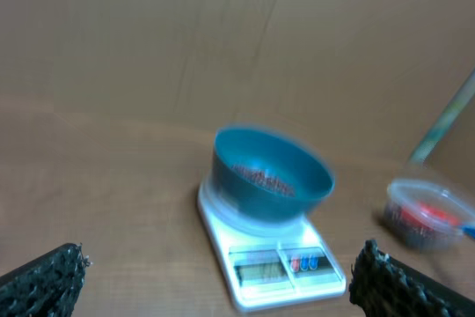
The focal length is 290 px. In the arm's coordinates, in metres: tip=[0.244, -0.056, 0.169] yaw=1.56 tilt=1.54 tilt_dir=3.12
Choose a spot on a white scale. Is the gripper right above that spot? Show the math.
White scale: at (281, 269)
Spot straight below the gripper: below the image
Error right in the image ≈ 0.125 m
Error up in the image ≈ 0.163 m
Image right, in the arm's axes = (cos(yaw), sin(yaw)) = (cos(1.56), sin(1.56)) = (0.011, 1.000)
Image up, in the arm's axes = (-sin(yaw), cos(yaw)) = (-1.000, 0.011)
Move = error right · image right + error up · image up = 0.125 · (0.011, 1.000) + 0.163 · (-1.000, 0.011) = (-0.162, 0.127) m
New position = tip + move = (0.244, -0.056) + (-0.162, 0.127) = (0.082, 0.071) m
Distance to move = √((-0.162)² + 0.127²) = 0.206 m
Lined up (within 0.02 m)? 0.206 ≥ 0.02, so no
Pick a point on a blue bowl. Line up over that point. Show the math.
Blue bowl: at (251, 148)
Spot straight below the gripper: below the image
Error right in the image ≈ 0.079 m
Error up in the image ≈ 0.342 m
Image right, in the arm's axes = (cos(yaw), sin(yaw)) = (cos(1.56), sin(1.56)) = (0.011, 1.000)
Image up, in the arm's axes = (-sin(yaw), cos(yaw)) = (-1.000, 0.011)
Move = error right · image right + error up · image up = 0.079 · (0.011, 1.000) + 0.342 · (-1.000, 0.011) = (-0.341, 0.083) m
New position = tip + move = (0.244, -0.056) + (-0.341, 0.083) = (-0.097, 0.027) m
Distance to move = √((-0.341)² + 0.083²) = 0.351 m
Lined up before the move (within 0.02 m)? 0.351 ≥ 0.02, so no
